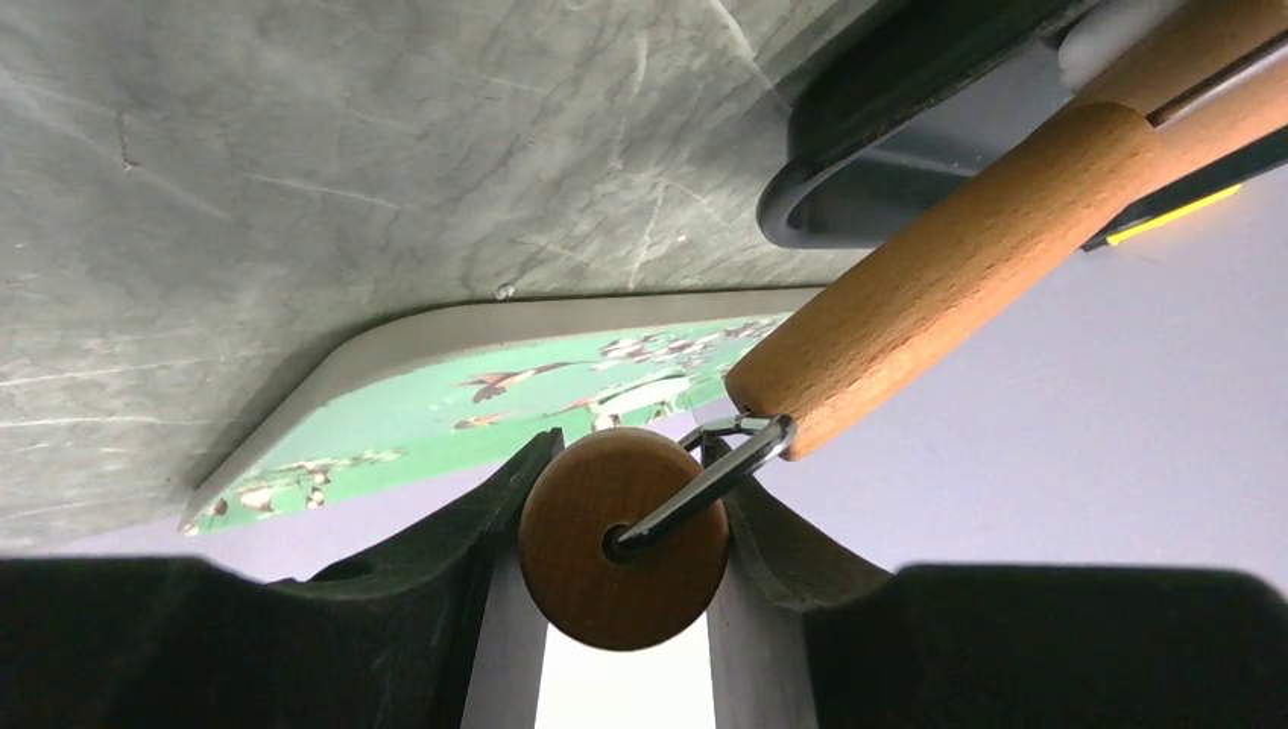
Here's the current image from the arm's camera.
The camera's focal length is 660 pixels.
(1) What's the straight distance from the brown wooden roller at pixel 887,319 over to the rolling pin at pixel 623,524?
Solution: 0.060 m
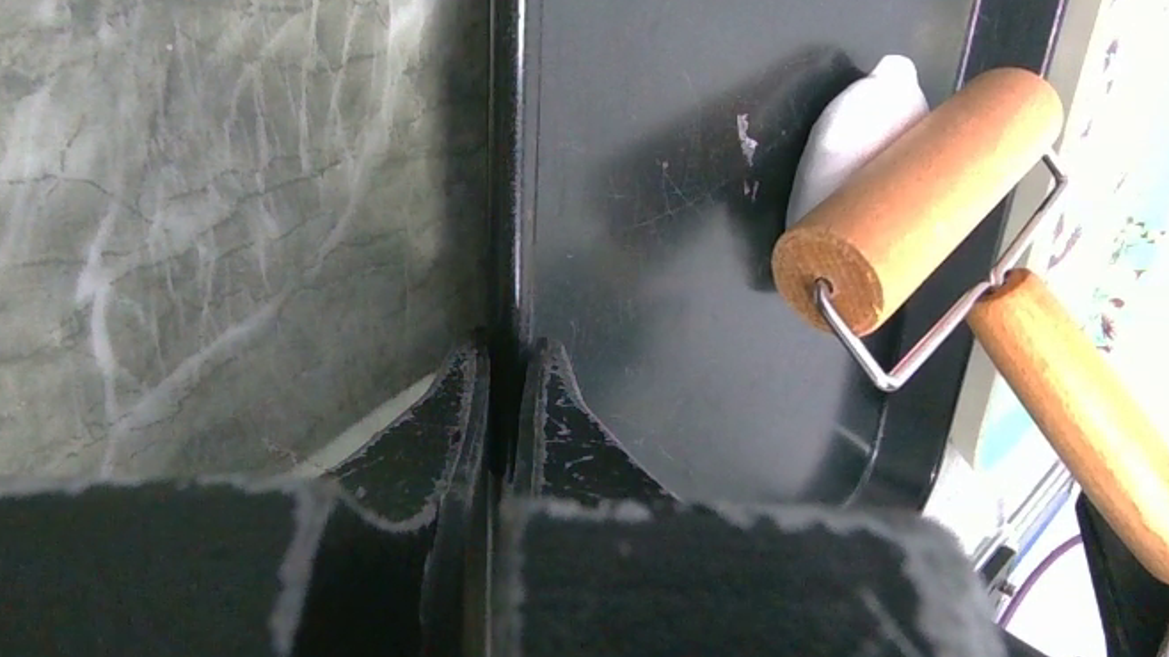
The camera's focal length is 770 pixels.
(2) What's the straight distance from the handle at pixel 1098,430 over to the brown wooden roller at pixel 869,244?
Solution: 0.087 m
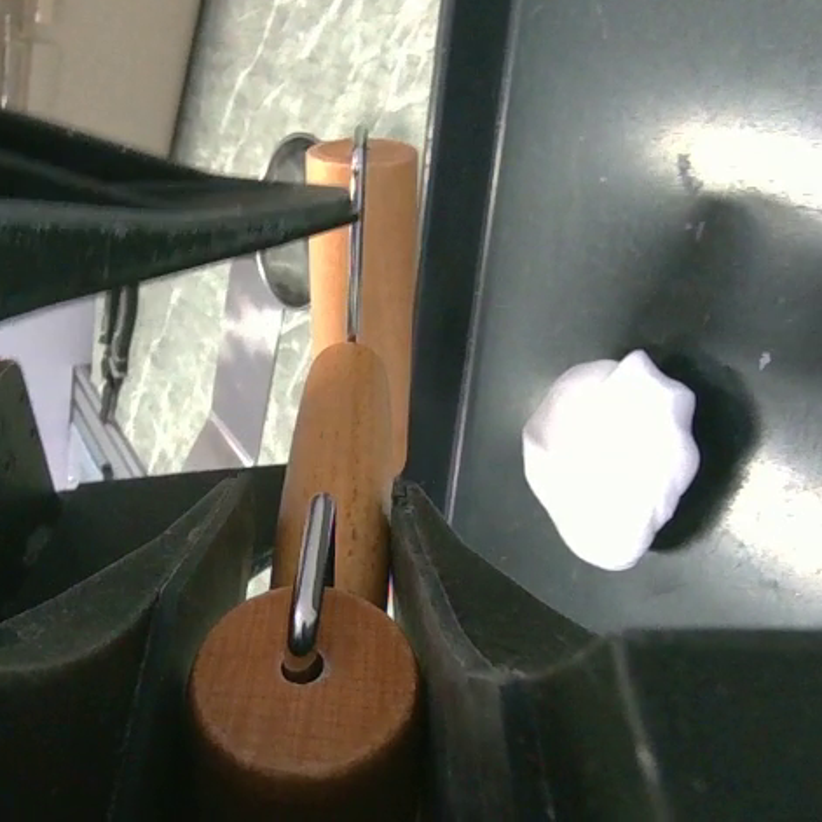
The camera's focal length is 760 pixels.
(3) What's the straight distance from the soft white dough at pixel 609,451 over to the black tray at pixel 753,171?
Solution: 0.091 m
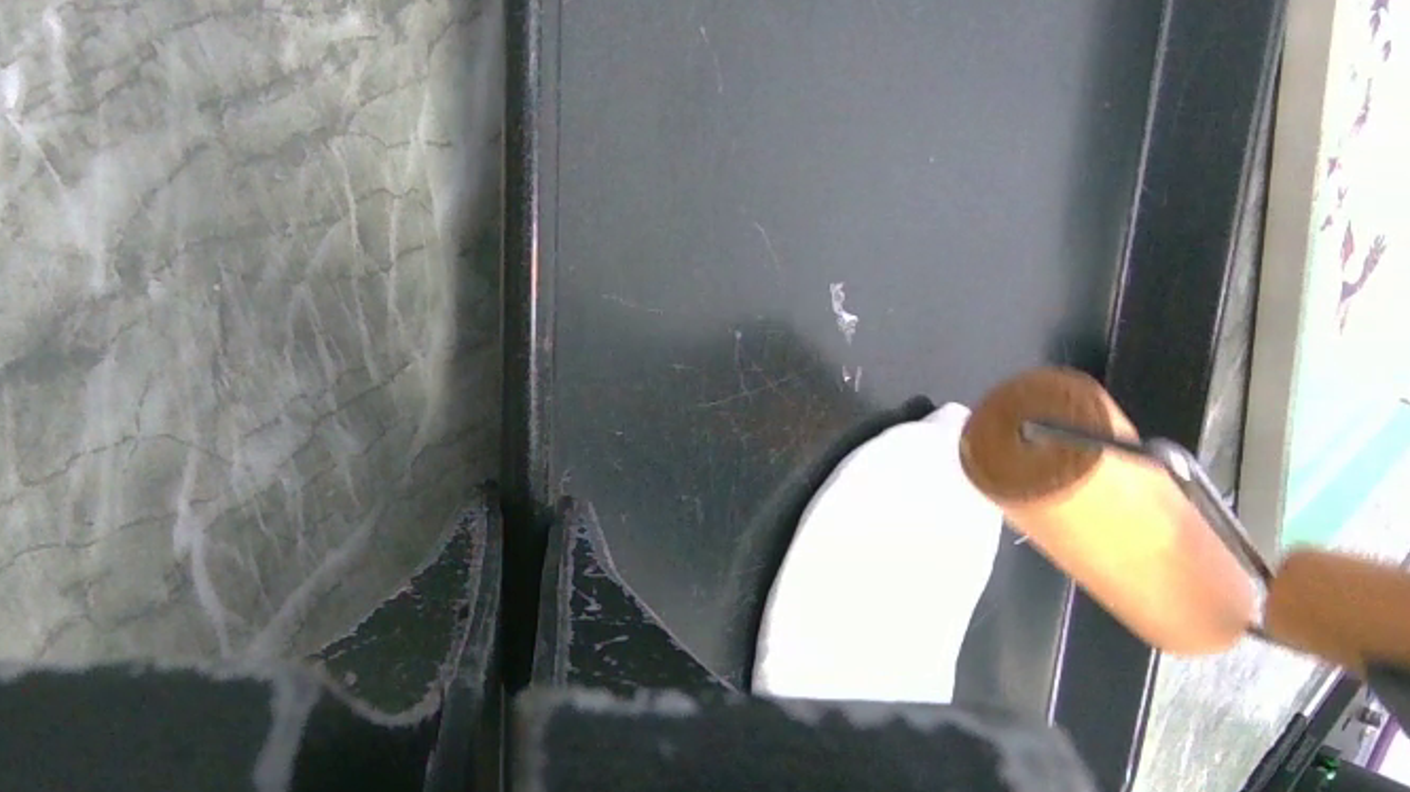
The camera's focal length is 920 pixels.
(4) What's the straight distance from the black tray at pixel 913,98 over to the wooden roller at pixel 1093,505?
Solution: 0.093 m
